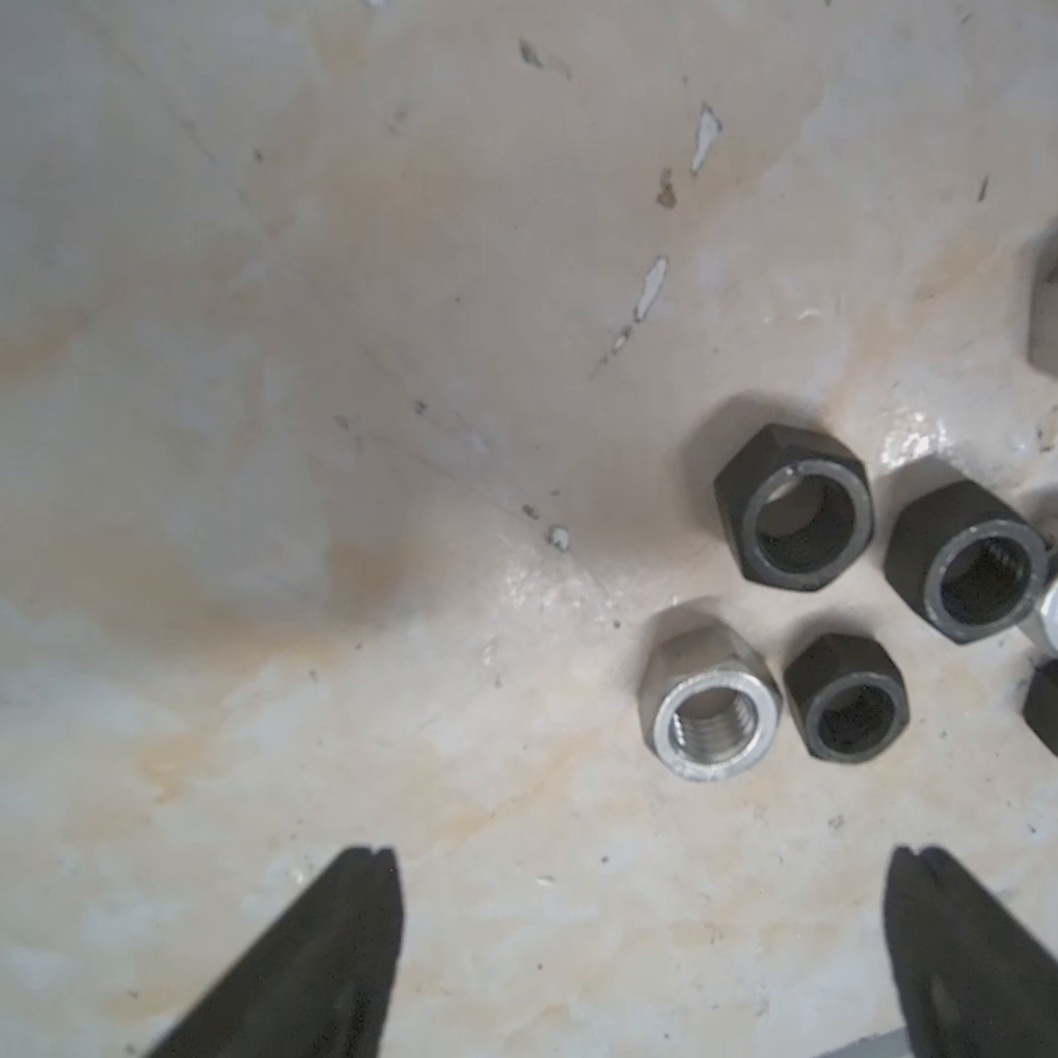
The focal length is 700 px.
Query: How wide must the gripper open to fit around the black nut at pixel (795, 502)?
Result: 2.4 cm
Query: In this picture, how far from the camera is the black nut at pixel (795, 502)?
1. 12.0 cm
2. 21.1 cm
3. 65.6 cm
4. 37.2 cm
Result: 1
